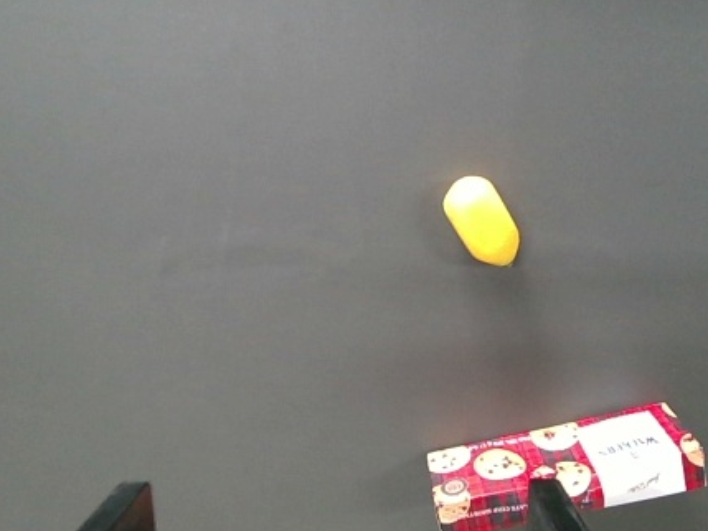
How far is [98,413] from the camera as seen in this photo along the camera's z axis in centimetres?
63.4

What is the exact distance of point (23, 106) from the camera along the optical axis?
57.6 centimetres

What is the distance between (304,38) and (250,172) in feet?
0.408

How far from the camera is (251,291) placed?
1.972 feet

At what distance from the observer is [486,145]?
0.564m

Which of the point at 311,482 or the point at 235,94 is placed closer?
the point at 235,94

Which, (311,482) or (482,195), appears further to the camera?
(311,482)

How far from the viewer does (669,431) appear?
0.590 meters

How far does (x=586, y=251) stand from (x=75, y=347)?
19.29 inches

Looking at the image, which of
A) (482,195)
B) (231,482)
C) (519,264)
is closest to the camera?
(482,195)

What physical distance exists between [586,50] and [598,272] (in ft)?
0.648

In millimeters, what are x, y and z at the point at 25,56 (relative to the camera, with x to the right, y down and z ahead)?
(-284, -181, 568)

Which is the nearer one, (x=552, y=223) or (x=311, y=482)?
(x=552, y=223)

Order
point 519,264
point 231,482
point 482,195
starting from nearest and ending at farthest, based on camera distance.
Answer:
point 482,195 < point 519,264 < point 231,482

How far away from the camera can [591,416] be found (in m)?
0.608

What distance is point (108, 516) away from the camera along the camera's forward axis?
0.122 metres

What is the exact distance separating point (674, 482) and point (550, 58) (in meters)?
0.393

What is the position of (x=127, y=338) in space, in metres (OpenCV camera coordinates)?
(-0.214, 0.070, 0.616)

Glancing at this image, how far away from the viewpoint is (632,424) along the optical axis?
57.4cm

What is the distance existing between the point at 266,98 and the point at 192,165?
9.0 centimetres

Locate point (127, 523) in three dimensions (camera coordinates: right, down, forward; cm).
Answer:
(-4.4, 5.1, 12.7)

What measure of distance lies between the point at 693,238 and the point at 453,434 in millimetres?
291

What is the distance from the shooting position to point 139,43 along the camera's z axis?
0.559m
